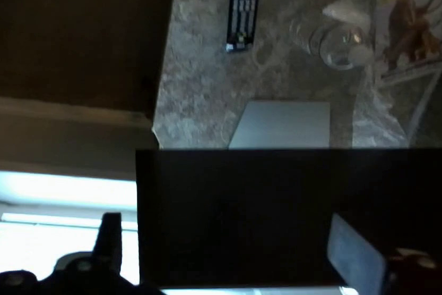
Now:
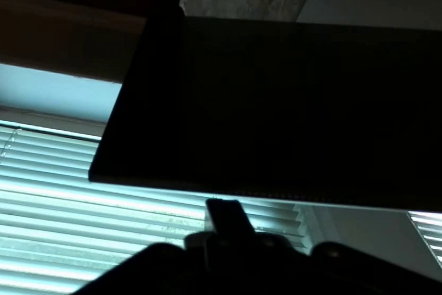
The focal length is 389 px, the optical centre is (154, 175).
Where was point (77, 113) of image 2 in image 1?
[75, 204]
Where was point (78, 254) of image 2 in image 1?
out of view
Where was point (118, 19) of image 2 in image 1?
[93, 112]
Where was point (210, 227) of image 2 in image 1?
on the gripper
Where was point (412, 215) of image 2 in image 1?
hidden
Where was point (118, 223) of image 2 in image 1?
hidden
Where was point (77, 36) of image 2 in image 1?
[63, 134]
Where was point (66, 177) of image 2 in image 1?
hidden
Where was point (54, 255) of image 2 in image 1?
out of view
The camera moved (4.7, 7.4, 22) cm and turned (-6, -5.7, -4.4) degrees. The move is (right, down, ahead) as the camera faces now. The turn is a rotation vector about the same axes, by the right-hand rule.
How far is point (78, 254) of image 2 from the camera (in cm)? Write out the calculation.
In image 1: out of view, so can't triangulate
Depth by eye: about 46.3 cm
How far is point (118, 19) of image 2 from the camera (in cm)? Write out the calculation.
In image 1: (93, 112)
Lens distortion: small
With the camera's turn undone = (93, 112) rotated by (6, 5.7, 4.4) degrees = (138, 67)
Shift in y = 67 - 19 = 48 px
Pixels from centre = 67 - 175 = -108 px
Depth = (focal length * move down - pixels from centre * move ahead) / shift = (389 * 7.4 - (-108) * 22) / 48 = (2878.6 - (-2376)) / 48 = 5254.6 / 48 = 109.5 cm
